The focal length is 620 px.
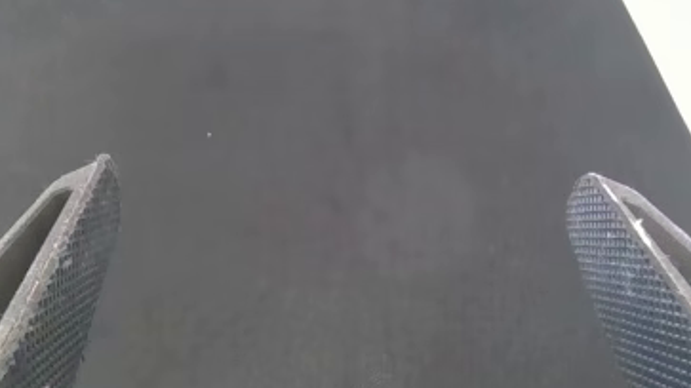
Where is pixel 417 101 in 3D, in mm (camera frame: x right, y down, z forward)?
(53, -68, 466)

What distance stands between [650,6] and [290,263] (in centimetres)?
43.9

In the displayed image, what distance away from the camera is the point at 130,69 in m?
0.46

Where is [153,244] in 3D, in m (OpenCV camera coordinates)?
(-0.114, 0.030, 0.357)

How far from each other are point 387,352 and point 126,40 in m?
0.32

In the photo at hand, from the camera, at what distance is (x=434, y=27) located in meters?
0.53

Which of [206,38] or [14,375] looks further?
[206,38]

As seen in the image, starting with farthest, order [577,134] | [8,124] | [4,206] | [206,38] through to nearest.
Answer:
[206,38] > [577,134] > [8,124] > [4,206]

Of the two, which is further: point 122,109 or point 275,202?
point 122,109

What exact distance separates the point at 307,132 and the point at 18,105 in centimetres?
20.5

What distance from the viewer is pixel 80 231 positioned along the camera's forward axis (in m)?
0.10

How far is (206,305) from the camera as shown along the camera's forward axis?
33.4 centimetres

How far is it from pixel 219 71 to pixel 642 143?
1.028ft

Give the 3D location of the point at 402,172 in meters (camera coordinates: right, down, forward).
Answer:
(0.037, -0.014, 0.417)

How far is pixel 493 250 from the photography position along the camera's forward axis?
0.38m

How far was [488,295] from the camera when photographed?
36.0 cm

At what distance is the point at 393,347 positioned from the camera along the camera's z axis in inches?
13.06

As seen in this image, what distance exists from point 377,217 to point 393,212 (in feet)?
0.04

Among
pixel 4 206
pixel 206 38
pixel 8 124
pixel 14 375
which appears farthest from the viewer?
pixel 206 38

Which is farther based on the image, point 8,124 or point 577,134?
point 577,134

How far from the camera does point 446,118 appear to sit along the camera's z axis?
1.502 ft

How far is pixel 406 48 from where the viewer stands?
1.667 feet

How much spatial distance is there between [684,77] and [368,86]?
0.853 ft
